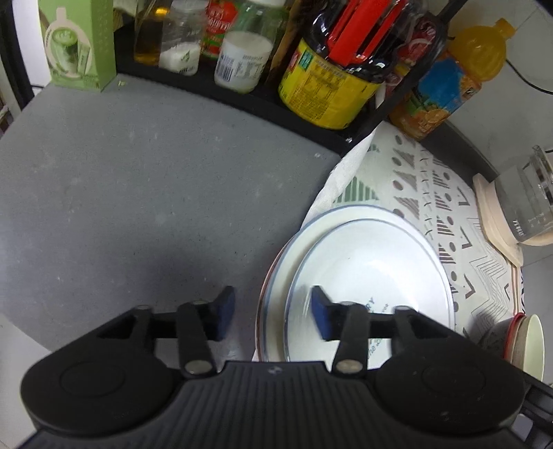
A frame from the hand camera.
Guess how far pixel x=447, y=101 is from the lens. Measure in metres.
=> The estimated depth of pixel x=447, y=101 from the camera is 0.275 m.
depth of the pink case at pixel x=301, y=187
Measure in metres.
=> I don't see a pink case.
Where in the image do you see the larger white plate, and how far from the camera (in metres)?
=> x=301, y=238, 0.176 m
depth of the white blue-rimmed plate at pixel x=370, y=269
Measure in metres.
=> The z-distance from the camera to the white blue-rimmed plate at pixel x=370, y=269 is 0.206 m.
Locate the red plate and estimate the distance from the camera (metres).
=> The camera can't see the red plate from here.
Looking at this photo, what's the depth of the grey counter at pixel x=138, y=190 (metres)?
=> The distance between the lens and the grey counter at pixel x=138, y=190 is 0.199 m.
